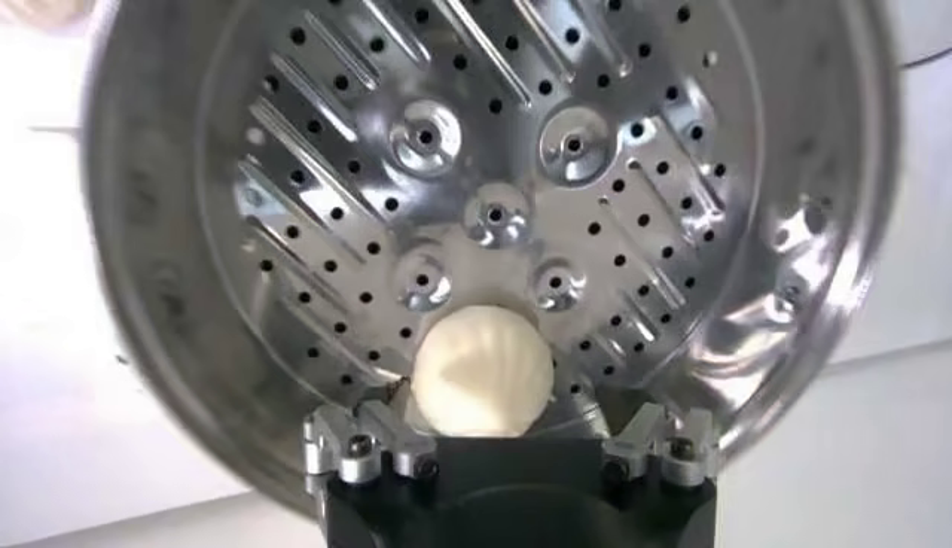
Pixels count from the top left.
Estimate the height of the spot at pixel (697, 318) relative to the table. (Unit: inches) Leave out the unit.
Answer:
6.0
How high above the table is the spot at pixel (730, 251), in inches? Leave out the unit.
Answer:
5.9
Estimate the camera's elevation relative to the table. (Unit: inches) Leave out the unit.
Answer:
15.0
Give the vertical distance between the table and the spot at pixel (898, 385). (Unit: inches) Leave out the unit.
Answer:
1.8
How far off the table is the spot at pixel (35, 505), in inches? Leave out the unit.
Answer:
0.0
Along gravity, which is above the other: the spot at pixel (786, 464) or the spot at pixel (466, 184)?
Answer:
spot at pixel (466, 184)
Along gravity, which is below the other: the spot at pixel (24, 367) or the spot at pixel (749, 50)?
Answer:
spot at pixel (24, 367)
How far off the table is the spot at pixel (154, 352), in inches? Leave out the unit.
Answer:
8.2
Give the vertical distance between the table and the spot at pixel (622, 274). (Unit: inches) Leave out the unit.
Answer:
5.8
